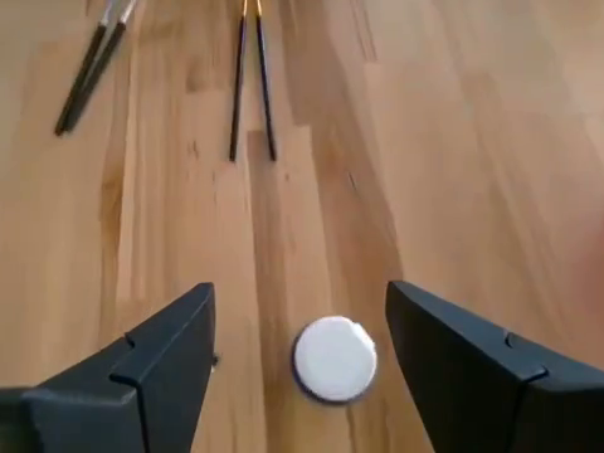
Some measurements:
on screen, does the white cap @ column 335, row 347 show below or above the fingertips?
In the frame, the white cap @ column 335, row 347 is below the fingertips.

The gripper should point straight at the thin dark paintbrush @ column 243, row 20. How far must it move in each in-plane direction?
Needs 32 millimetres left and 95 millimetres up to point at the thin dark paintbrush @ column 243, row 20.

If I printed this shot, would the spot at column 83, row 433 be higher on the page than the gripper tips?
No.

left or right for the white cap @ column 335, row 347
Going by the photo, right.

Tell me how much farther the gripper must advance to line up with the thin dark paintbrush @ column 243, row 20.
264 millimetres more.

